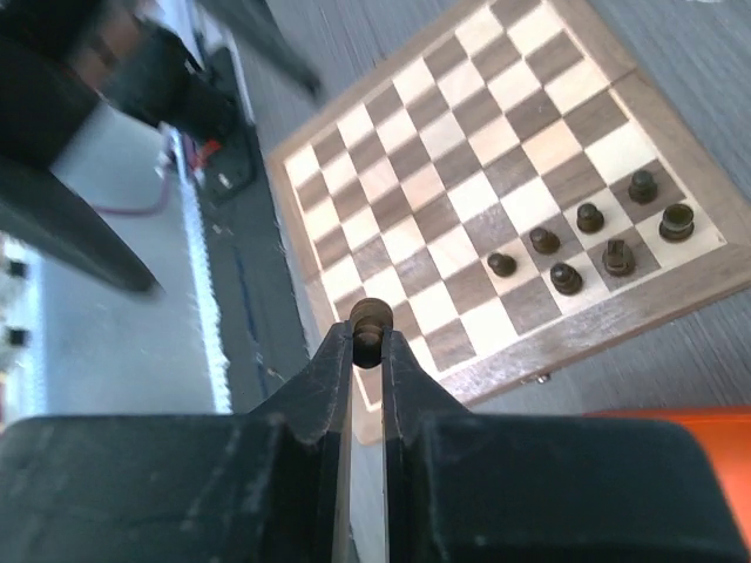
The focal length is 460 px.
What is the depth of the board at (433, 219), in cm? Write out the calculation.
Physical size ≈ 28.6 cm
Opposite edges: (304, 276), (673, 114)
Apparent size = √((673 - 304)² + (276 - 114)²) = 403 px
Distance = focal length × physical size / apparent size = 460 × 28.6 / 403 = 32.6 cm
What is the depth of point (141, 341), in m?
0.540
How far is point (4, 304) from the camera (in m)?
0.746
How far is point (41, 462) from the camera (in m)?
0.032
